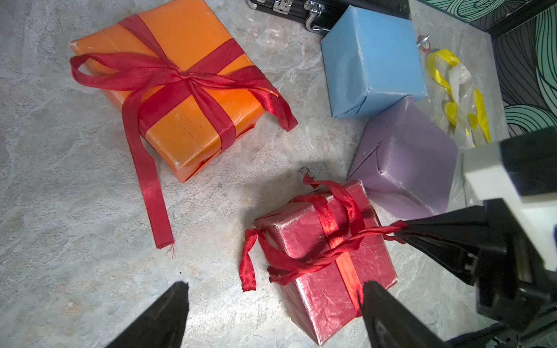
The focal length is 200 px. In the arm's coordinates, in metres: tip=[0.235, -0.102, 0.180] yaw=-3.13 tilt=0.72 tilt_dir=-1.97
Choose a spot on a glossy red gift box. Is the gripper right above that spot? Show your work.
Glossy red gift box: pixel (320, 307)
Spot straight below the gripper: (230, 242)
Error right in the image ≈ 0.086 m
Error up in the image ≈ -0.058 m
Image right, in the arm's axes = (cos(yaw), sin(yaw)) = (cos(-3.13), sin(-3.13)) = (-1.000, -0.012)
Image up, in the arm's axes = (-sin(yaw), cos(yaw)) = (0.012, -1.000)
Move = error right × image right + error up × image up = 0.086 × (-1.000, -0.012) + (-0.058) × (0.012, -1.000) = (-0.087, 0.057) m
Goal = tip + move = (0.235, -0.102) + (-0.087, 0.057) = (0.148, -0.045) m
Length of the move = √((-0.087)² + 0.057²) = 0.104 m
Lined up (within 0.02 m)? 0.104 ≥ 0.02, so no
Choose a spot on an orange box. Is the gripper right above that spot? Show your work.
Orange box: pixel (188, 30)
Spot straight below the gripper: (230, 242)
Error right in the image ≈ -0.061 m
Error up in the image ≈ 0.207 m
Image right, in the arm's axes = (cos(yaw), sin(yaw)) = (cos(-3.13), sin(-3.13)) = (-1.000, -0.012)
Image up, in the arm's axes = (-sin(yaw), cos(yaw)) = (0.012, -1.000)
Move = error right × image right + error up × image up = -0.061 × (-1.000, -0.012) + 0.207 × (0.012, -1.000) = (0.063, -0.206) m
Goal = tip + move = (0.235, -0.102) + (0.063, -0.206) = (0.298, -0.308) m
Length of the move = √(0.063² + (-0.206)²) = 0.215 m
Lined up (within 0.02 m)? 0.215 ≥ 0.02, so no
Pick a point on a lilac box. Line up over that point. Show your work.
Lilac box: pixel (407, 155)
Spot straight below the gripper: (230, 242)
Error right in the image ≈ 0.234 m
Error up in the image ≈ 0.111 m
Image right, in the arm's axes = (cos(yaw), sin(yaw)) = (cos(-3.13), sin(-3.13)) = (-1.000, -0.012)
Image up, in the arm's axes = (-sin(yaw), cos(yaw)) = (0.012, -1.000)
Move = error right × image right + error up × image up = 0.234 × (-1.000, -0.012) + 0.111 × (0.012, -1.000) = (-0.233, -0.114) m
Goal = tip + move = (0.235, -0.102) + (-0.233, -0.114) = (0.002, -0.216) m
Length of the move = √((-0.233)² + (-0.114)²) = 0.259 m
Lined up already (within 0.02 m)? 0.259 ≥ 0.02, so no
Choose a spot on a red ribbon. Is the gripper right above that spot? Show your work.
Red ribbon: pixel (146, 71)
Spot straight below the gripper: (230, 242)
Error right in the image ≈ -0.090 m
Error up in the image ≈ 0.151 m
Image right, in the arm's axes = (cos(yaw), sin(yaw)) = (cos(-3.13), sin(-3.13)) = (-1.000, -0.012)
Image up, in the arm's axes = (-sin(yaw), cos(yaw)) = (0.012, -1.000)
Move = error right × image right + error up × image up = -0.090 × (-1.000, -0.012) + 0.151 × (0.012, -1.000) = (0.092, -0.150) m
Goal = tip + move = (0.235, -0.102) + (0.092, -0.150) = (0.327, -0.252) m
Length of the move = √(0.092² + (-0.150)²) = 0.176 m
Lined up (within 0.02 m)? 0.176 ≥ 0.02, so no
